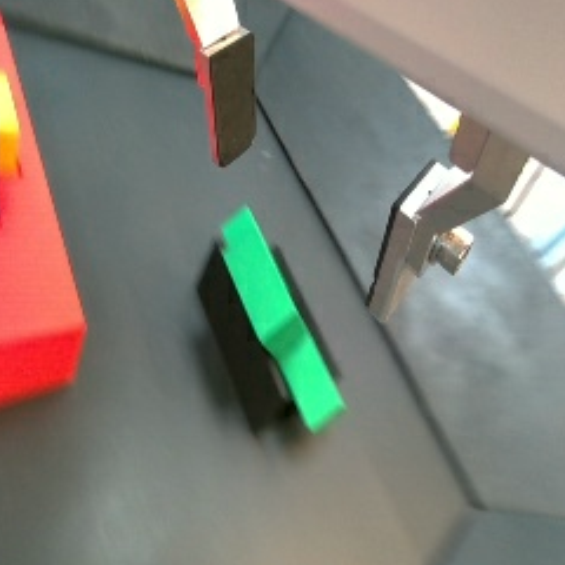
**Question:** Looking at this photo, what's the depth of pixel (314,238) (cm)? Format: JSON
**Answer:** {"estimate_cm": 49.6}

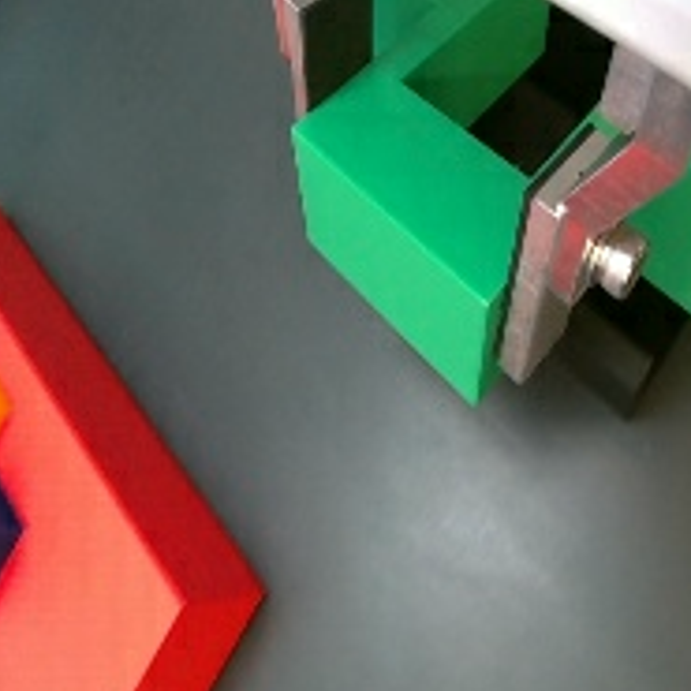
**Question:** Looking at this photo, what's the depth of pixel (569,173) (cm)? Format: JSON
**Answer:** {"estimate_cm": 11.1}

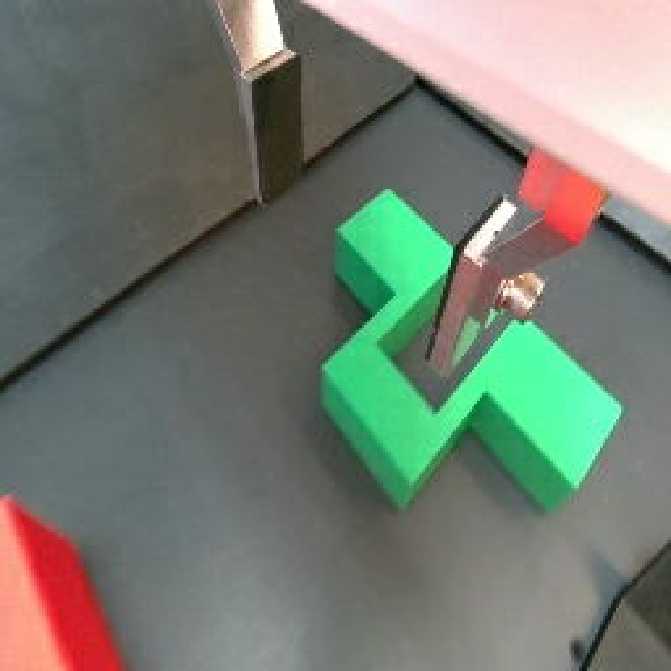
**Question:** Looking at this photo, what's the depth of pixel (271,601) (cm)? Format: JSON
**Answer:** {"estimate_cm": 18.7}

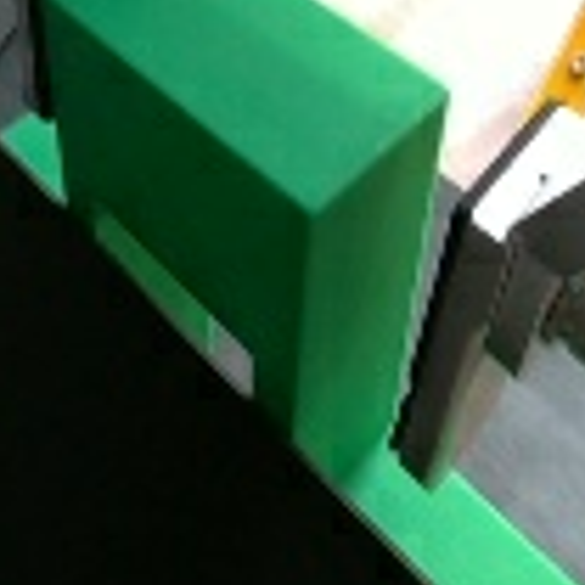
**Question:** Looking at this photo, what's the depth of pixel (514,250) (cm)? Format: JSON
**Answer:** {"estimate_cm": 10.6}

